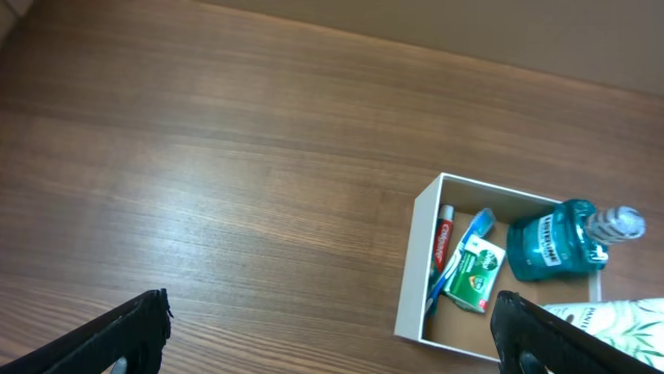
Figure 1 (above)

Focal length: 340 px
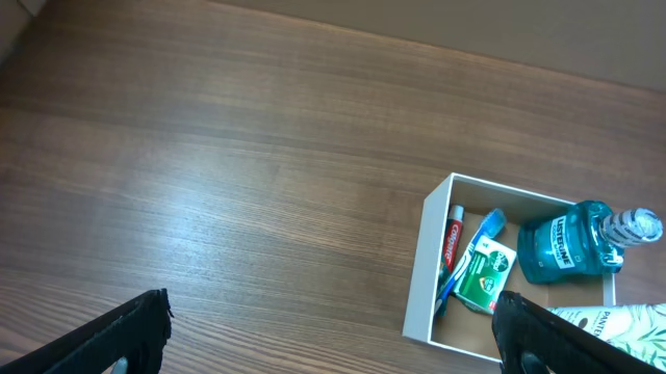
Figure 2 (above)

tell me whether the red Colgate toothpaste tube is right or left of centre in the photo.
right
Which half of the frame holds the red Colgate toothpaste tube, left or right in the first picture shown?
right
